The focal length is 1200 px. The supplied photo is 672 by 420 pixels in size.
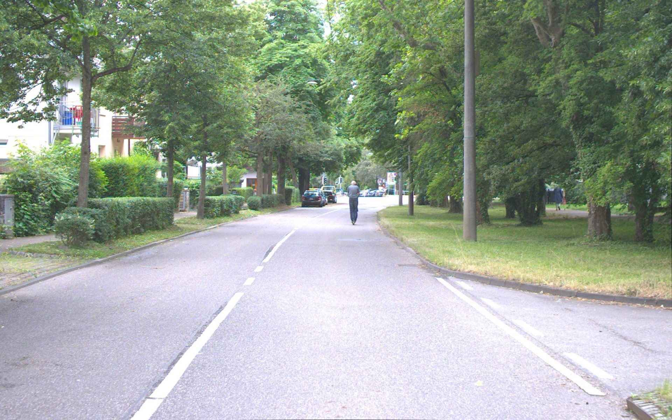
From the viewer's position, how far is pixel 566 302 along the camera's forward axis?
55.7ft

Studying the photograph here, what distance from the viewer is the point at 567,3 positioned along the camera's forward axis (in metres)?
28.9

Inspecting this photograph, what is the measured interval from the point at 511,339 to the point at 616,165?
53.9ft

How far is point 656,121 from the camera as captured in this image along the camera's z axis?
21464mm

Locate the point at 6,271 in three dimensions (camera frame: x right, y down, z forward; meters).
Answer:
(-5.68, 1.13, 20.79)

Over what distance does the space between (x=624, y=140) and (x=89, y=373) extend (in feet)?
66.5

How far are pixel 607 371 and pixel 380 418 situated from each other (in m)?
2.99

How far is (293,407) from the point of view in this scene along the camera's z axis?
8.44m

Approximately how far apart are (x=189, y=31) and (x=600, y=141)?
1026 centimetres

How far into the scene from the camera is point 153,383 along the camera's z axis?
9.36 meters

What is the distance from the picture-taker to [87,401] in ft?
28.2

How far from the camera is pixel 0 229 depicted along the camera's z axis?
3151 centimetres

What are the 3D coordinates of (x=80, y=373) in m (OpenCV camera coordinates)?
(-2.08, 1.37, 9.84)

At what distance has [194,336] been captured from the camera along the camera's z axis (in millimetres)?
12405

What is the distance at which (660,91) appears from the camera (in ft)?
64.8

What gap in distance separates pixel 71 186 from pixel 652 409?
31310mm

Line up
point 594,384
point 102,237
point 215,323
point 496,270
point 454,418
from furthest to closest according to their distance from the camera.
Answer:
point 102,237, point 496,270, point 215,323, point 594,384, point 454,418

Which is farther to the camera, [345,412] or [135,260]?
[135,260]

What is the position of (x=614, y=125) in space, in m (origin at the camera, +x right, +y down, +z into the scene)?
(6.79, -1.92, 28.97)

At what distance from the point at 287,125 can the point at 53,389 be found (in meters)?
69.4

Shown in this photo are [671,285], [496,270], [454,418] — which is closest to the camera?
[454,418]

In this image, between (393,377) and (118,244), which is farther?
(118,244)

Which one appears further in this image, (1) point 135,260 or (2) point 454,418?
(1) point 135,260
